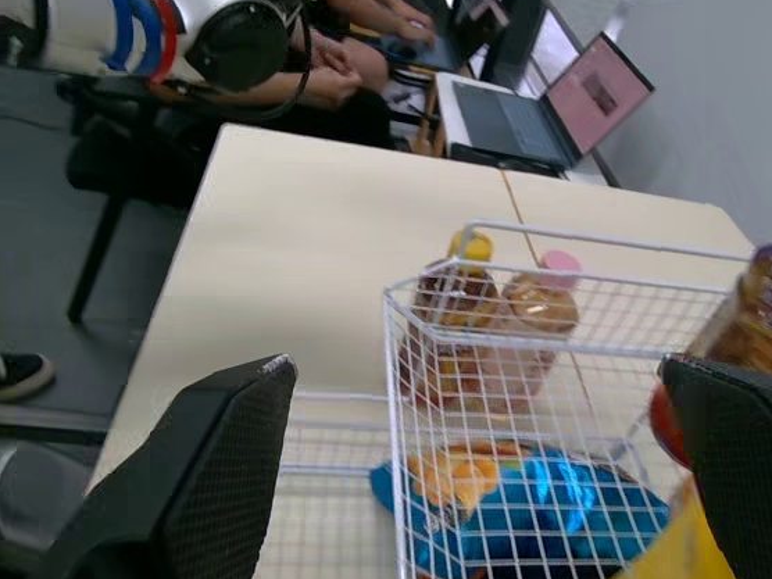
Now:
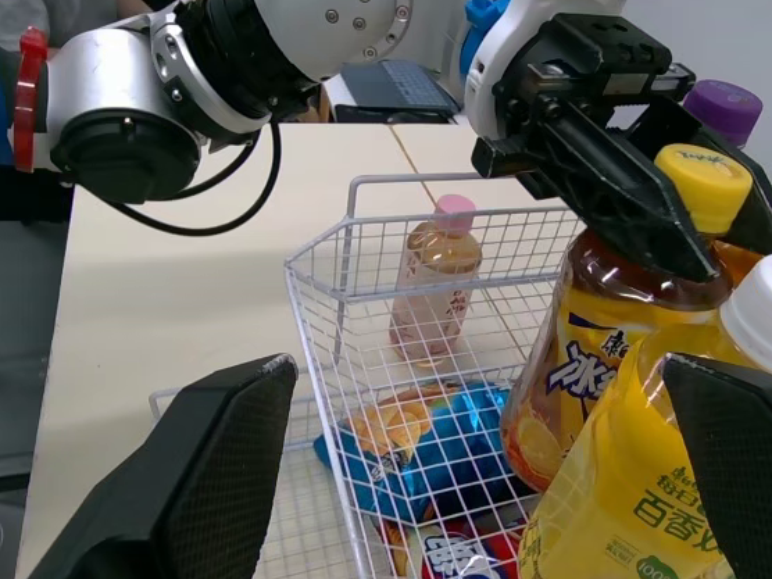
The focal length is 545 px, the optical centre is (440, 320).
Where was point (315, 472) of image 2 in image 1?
[365, 503]
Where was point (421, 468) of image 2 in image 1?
[482, 532]
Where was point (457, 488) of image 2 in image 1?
[517, 563]
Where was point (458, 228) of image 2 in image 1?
[562, 287]
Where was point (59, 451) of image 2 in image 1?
[137, 429]
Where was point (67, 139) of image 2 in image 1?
moved
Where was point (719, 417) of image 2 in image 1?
on the gripper
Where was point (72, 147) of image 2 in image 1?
moved
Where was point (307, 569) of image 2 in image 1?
out of view
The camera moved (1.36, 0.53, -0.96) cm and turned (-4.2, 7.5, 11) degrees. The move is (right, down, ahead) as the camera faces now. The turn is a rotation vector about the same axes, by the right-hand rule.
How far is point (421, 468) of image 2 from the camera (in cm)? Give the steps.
Match in image 1: (482, 532)
Lens distortion: small
With the camera's turn undone = (482, 532) rotated by (4.2, -7.5, -11) degrees = (446, 482)
Parallax in x = 446 - 421 = 25 px
Pixels from centre = 446 - 440 = 6 px
Depth = (focal length * move right - pixels from centre * move ahead) / parallax = (545 * 1.36 - 6 * (-0.96)) / 25 = (741.2 - (-5.76)) / 25 = 746.96 / 25 = 29.9 cm
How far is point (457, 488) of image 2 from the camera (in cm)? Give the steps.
Match in image 1: (517, 563)
Lens distortion: small
With the camera's turn undone = (517, 563) rotated by (4.2, -7.5, -11) degrees = (484, 502)
Parallax in x = 484 - 457 = 27 px
Pixels from centre = 484 - 440 = 44 px
Depth = (focal length * move right - pixels from centre * move ahead) / parallax = (545 * 1.36 - 44 * (-0.96)) / 27 = (741.2 - (-42.24)) / 27 = 783.44 / 27 = 29.0 cm
